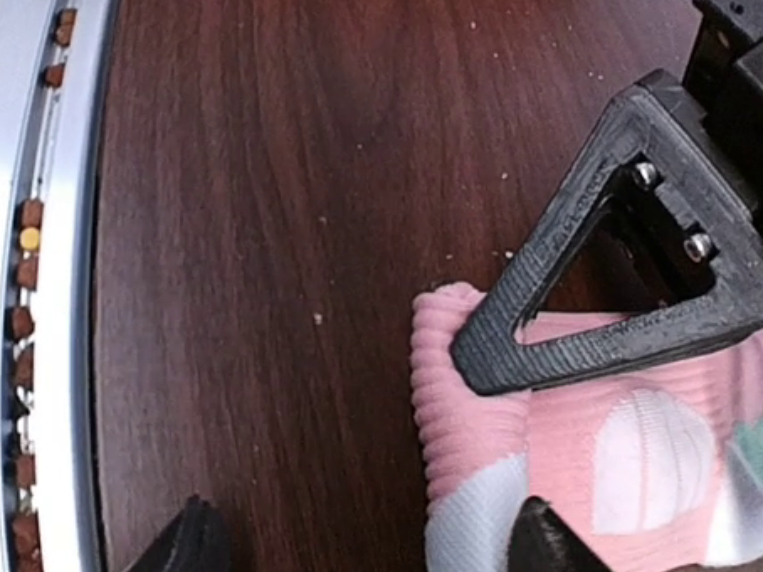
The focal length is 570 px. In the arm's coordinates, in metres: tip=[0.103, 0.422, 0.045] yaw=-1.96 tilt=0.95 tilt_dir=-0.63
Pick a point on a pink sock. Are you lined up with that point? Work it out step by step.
Pink sock: at (659, 461)
Where the gripper would land, going straight down: (318, 524)
Error right in the image ≈ 0.101 m
Error up in the image ≈ 0.009 m
Image right, in the arm's axes = (cos(yaw), sin(yaw)) = (cos(-1.96), sin(-1.96)) = (-0.379, -0.925)
Image up, in the arm's axes = (-sin(yaw), cos(yaw)) = (0.925, -0.379)
Move = error right × image right + error up × image up = 0.101 × (-0.379, -0.925) + 0.009 × (0.925, -0.379) = (-0.030, -0.097) m
Goal = tip + move = (0.103, 0.422) + (-0.030, -0.097) = (0.073, 0.325) m
Distance to move = √((-0.030)² + (-0.097)²) = 0.102 m
Lined up (within 0.02 m)? 0.102 ≥ 0.02, so no
